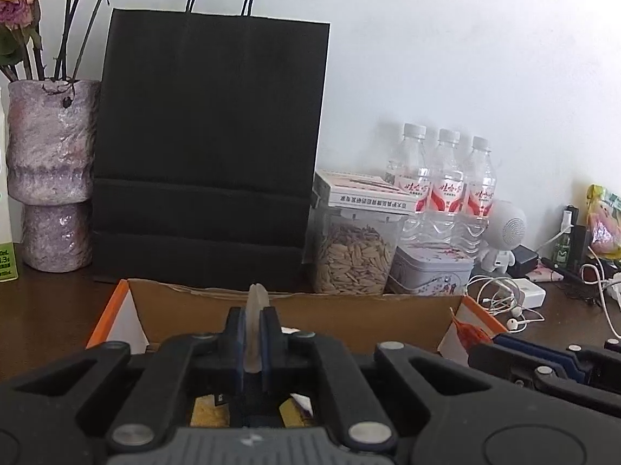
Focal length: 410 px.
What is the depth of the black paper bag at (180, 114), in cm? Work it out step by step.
Real size ≈ 25.0 cm
Endpoints: (99, 106), (318, 128)
Apparent size = √((318 − 99)² + (128 − 106)²) = 220 px
Distance = focal length × real size / apparent size = 410 × 25.0 / 220 = 46.6 cm
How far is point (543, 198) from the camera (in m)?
0.624
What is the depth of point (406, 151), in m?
0.555
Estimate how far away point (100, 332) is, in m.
0.252
